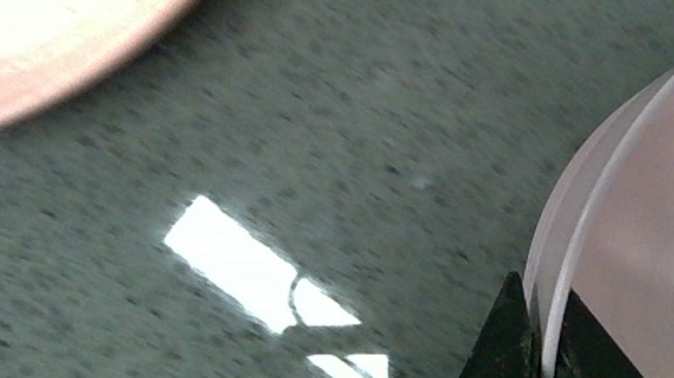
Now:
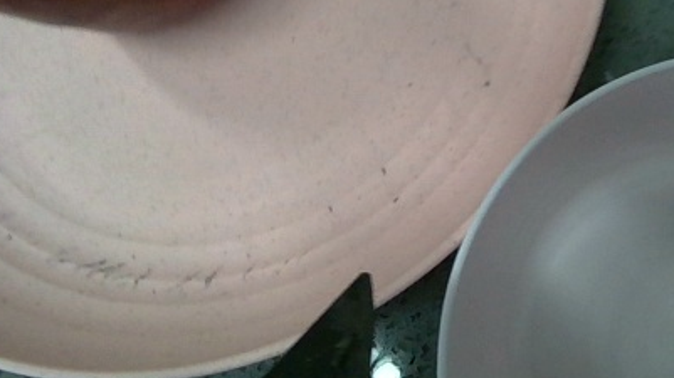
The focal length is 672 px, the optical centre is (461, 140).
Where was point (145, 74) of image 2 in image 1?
out of view
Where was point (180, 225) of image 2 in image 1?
out of view
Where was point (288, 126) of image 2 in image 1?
out of view
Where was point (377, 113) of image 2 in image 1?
out of view
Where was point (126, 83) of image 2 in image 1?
out of view
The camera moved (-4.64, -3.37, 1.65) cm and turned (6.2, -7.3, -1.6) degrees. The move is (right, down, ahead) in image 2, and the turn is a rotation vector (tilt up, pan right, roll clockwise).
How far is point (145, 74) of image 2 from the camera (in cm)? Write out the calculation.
Same point in image 1: out of view, so can't triangulate
Depth ≈ 18.6 cm
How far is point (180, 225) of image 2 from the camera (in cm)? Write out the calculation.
Same point in image 1: out of view, so can't triangulate
Depth ≈ 17.4 cm
